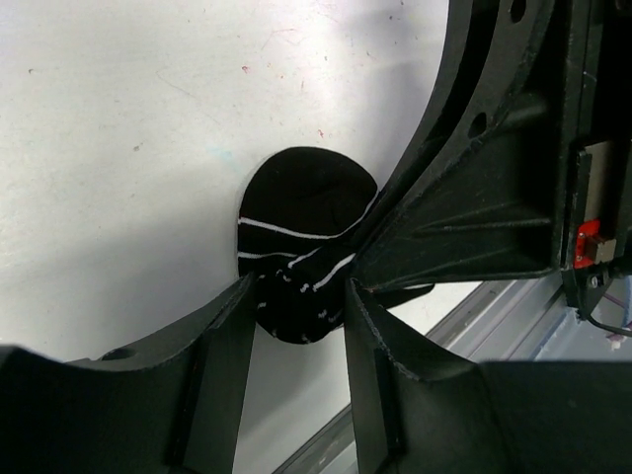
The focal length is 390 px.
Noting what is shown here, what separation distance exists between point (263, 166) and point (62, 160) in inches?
2.78

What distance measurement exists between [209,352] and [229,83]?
11.1 cm

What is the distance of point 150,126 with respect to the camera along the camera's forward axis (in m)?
0.13

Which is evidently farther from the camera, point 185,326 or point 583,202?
point 583,202

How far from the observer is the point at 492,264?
6.02 inches

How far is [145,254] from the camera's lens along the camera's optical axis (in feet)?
0.43

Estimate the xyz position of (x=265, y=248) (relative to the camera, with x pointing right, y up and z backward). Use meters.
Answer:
(-0.020, -0.004, -0.155)

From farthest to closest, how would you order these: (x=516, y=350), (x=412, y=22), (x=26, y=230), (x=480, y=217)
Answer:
(x=516, y=350) → (x=412, y=22) → (x=480, y=217) → (x=26, y=230)

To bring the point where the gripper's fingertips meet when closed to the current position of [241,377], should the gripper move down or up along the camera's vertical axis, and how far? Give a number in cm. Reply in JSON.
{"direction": "down", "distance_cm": 2.5}

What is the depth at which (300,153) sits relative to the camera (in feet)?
0.56

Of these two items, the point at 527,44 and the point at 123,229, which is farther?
the point at 123,229

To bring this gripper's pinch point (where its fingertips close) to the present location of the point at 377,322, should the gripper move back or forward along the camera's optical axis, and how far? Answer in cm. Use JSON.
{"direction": "back", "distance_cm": 5.2}

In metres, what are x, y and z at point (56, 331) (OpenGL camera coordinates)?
(-0.079, -0.028, -0.117)

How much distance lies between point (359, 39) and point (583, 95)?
0.383 feet

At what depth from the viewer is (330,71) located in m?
0.18

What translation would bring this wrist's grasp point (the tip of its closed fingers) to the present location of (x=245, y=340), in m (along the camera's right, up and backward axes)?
(-0.016, -0.015, 0.025)

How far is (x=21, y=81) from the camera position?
0.11 m

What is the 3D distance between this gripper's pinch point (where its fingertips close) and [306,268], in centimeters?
0.7

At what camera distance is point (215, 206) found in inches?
5.83

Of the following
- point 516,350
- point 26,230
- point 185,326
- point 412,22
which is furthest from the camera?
point 516,350

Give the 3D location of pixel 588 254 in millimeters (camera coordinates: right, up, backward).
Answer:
(99, -5, -139)

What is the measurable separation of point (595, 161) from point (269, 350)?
5.33 inches

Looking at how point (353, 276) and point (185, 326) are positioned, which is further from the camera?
point (353, 276)

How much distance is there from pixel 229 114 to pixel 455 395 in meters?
0.14

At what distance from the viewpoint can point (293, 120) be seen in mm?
170

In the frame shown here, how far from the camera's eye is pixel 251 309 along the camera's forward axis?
0.13m
